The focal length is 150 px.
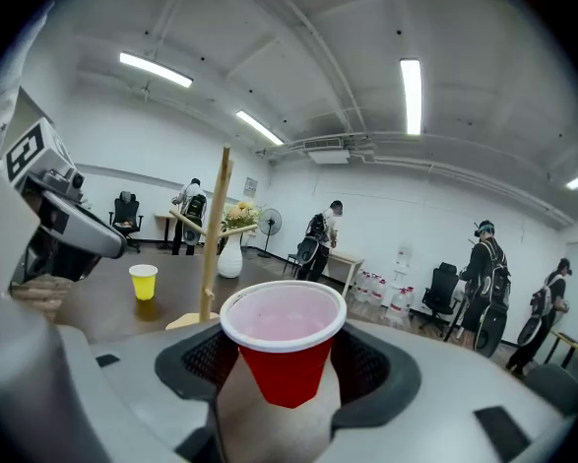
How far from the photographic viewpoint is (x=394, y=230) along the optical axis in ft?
8.341

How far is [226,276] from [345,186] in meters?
3.357

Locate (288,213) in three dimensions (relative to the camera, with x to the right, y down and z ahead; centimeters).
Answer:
(-2.7, -50.2, 408.5)

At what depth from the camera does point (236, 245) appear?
0.554 metres

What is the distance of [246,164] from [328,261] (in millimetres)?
3392

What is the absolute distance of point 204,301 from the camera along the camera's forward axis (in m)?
0.214

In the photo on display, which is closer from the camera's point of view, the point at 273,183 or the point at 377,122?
the point at 377,122

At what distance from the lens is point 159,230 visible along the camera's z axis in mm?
2591

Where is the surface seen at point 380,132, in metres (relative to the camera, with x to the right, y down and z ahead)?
(1.455, -1.606, 1.963)

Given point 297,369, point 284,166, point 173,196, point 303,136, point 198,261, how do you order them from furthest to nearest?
point 284,166 → point 303,136 → point 173,196 → point 198,261 → point 297,369

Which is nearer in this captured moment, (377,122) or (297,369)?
(297,369)

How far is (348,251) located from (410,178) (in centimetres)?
198.6

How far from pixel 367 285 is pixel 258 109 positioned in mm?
3974

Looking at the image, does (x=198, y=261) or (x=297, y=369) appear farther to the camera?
(x=198, y=261)

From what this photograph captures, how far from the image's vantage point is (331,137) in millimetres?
2605

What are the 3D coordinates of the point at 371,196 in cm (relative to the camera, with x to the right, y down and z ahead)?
(173.2, -75.5, 289.1)

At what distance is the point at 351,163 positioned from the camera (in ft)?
10.627

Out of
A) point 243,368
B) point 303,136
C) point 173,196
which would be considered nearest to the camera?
point 243,368

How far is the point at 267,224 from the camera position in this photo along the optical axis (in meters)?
4.197

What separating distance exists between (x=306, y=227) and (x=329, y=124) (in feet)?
7.816

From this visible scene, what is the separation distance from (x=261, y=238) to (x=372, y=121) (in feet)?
13.244

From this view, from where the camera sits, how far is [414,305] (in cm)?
202.9

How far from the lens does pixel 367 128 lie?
2.570 m
